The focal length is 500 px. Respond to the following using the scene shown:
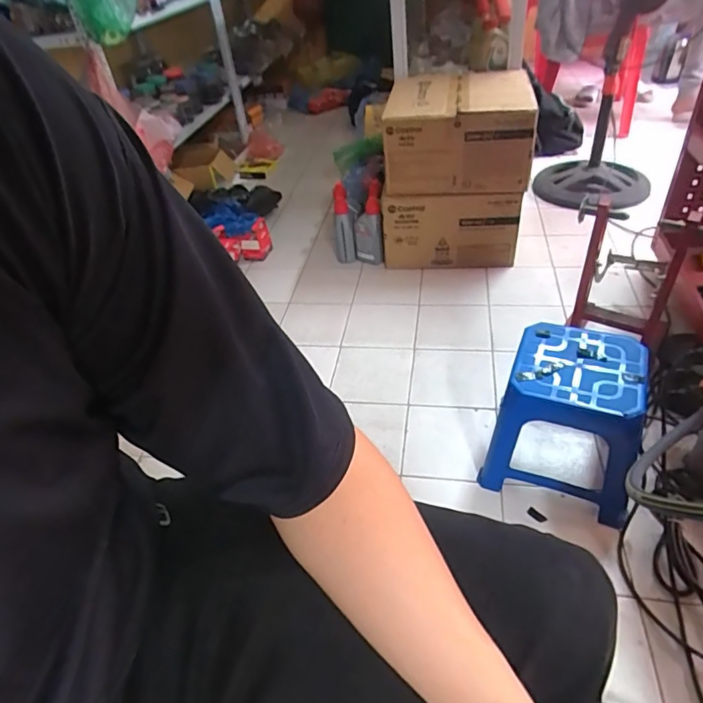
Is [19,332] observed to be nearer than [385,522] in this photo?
Yes

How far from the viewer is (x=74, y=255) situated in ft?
0.643

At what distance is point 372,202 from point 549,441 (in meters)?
0.990

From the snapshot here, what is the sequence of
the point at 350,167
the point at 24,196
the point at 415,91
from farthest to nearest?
the point at 350,167 > the point at 415,91 > the point at 24,196

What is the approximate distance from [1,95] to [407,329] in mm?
1294

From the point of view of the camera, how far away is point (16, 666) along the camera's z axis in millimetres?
200

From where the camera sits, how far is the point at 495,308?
1518 millimetres

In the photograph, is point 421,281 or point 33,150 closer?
point 33,150

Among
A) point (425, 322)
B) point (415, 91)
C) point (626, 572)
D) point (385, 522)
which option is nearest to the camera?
point (385, 522)

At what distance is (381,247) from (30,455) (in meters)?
1.581

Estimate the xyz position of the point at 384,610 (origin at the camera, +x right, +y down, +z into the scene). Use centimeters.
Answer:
(2.0, 15.8, 30.2)

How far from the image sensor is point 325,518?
0.309 m

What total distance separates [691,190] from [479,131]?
1.964ft

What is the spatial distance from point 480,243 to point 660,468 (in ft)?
2.894

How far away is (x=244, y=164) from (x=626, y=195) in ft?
6.059

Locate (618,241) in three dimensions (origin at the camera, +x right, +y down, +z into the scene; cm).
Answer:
(93.0, -38.1, 172.8)

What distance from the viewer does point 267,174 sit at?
102.61 inches

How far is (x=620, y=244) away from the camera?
1.725 metres

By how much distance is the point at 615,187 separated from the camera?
1.907m

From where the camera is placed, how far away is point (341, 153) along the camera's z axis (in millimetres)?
2103

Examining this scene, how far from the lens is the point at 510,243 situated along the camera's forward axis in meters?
1.565

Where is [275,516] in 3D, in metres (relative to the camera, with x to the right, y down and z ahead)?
(-0.050, 0.110, 0.331)

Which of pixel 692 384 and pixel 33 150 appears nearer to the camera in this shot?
pixel 33 150
